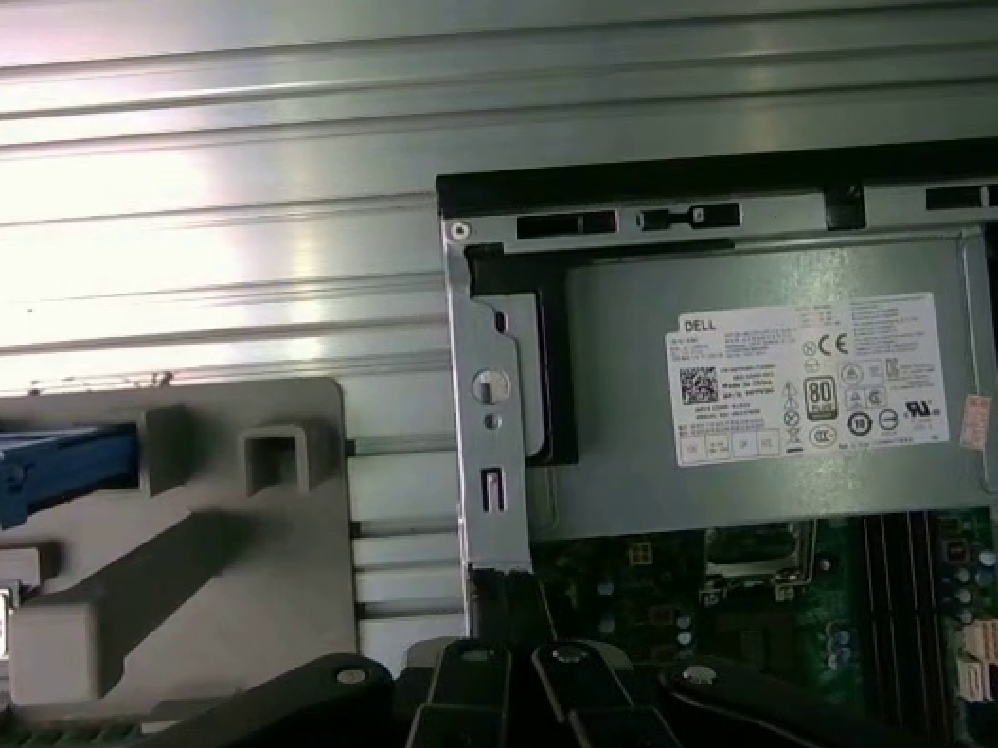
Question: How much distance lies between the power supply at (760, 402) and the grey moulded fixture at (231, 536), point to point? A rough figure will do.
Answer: Approx. 0.26 m

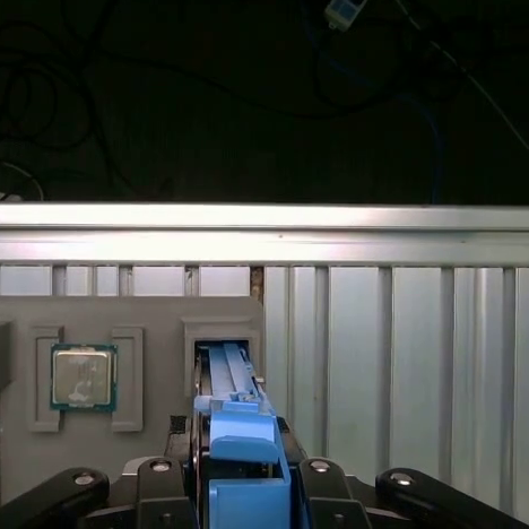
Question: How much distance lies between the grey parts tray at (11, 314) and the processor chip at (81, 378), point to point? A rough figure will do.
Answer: Approx. 0.06 m

